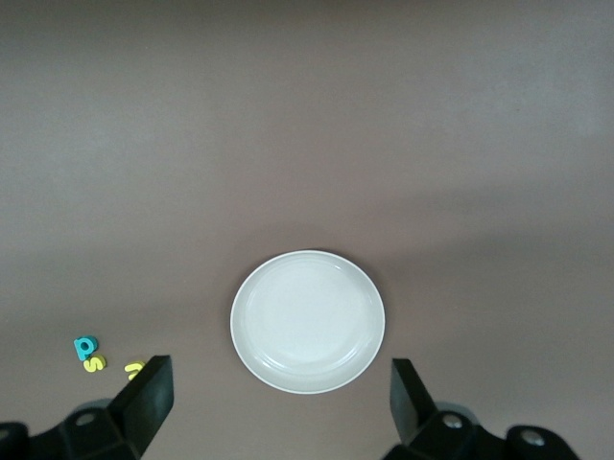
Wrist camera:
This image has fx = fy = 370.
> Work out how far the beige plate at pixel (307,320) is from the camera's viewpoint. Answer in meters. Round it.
Depth: 0.50 m.
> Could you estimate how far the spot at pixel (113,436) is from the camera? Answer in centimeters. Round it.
The depth is 10 cm.
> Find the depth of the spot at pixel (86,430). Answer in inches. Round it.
About 4 in from the camera.
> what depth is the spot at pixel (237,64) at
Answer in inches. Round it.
Approximately 17 in.
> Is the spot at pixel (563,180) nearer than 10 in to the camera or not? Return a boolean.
False
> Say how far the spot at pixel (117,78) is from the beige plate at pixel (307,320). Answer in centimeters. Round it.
It's about 38 cm.
